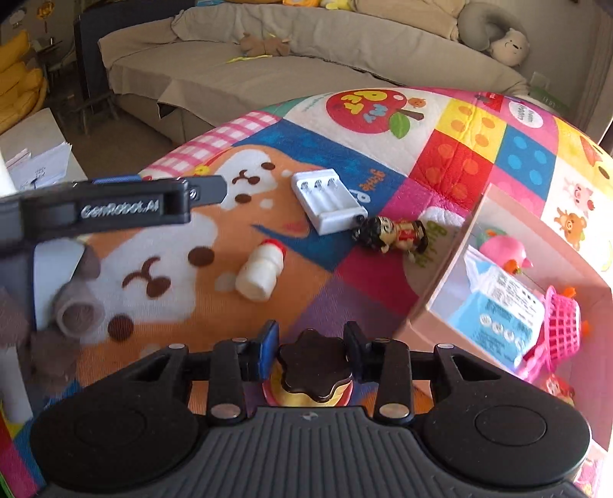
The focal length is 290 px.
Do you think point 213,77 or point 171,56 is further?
point 171,56

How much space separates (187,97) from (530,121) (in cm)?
107.1

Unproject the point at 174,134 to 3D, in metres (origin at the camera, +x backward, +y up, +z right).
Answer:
(-1.142, 0.588, -0.635)

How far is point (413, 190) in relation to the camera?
0.326 metres

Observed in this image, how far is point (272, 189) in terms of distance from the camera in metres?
0.289

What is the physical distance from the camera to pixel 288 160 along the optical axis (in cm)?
32.9

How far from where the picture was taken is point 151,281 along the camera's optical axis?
198 mm

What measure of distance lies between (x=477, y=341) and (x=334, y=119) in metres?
0.344

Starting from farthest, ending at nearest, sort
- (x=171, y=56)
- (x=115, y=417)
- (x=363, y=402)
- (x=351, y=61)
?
(x=171, y=56) → (x=351, y=61) → (x=363, y=402) → (x=115, y=417)

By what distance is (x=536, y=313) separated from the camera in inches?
6.50

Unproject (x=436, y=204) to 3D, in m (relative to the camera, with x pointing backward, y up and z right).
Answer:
(-0.315, 0.066, 0.151)

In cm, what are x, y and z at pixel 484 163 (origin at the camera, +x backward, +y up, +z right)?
(-32.8, 13.5, 24.3)

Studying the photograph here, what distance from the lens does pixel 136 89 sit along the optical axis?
1.122m

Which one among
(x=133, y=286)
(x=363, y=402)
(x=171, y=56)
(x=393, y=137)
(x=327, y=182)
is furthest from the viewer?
(x=171, y=56)

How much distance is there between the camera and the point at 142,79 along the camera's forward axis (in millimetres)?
1041

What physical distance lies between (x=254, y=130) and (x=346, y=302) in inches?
10.89

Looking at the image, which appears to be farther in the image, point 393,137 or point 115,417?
point 393,137

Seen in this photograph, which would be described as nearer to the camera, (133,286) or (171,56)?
(133,286)

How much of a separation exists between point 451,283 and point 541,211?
0.268m

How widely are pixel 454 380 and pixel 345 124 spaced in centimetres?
38.0

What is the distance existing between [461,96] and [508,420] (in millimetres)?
493

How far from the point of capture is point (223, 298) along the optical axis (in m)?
0.202

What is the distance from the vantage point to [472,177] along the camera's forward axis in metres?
0.330
